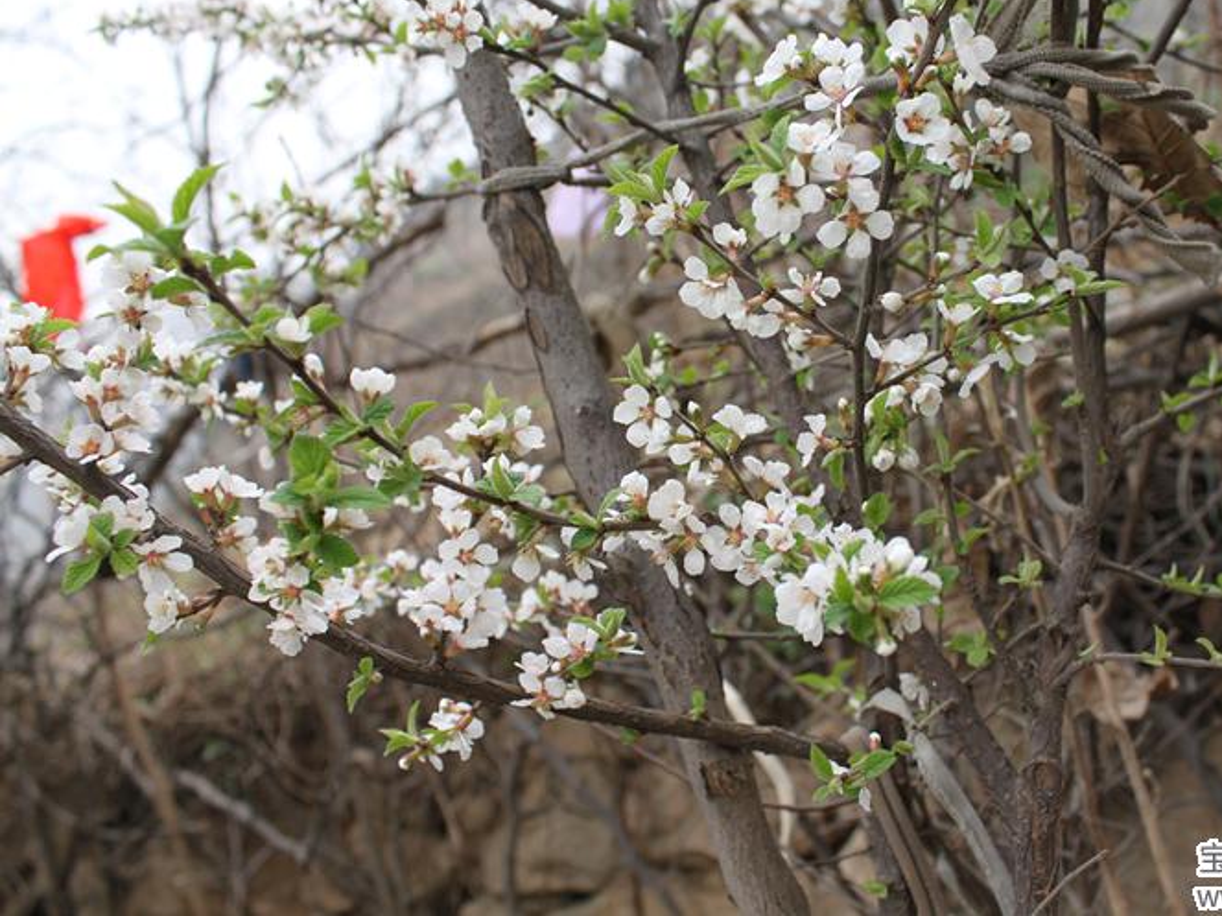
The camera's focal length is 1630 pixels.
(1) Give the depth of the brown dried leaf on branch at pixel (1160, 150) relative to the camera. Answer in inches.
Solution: 36.3 inches
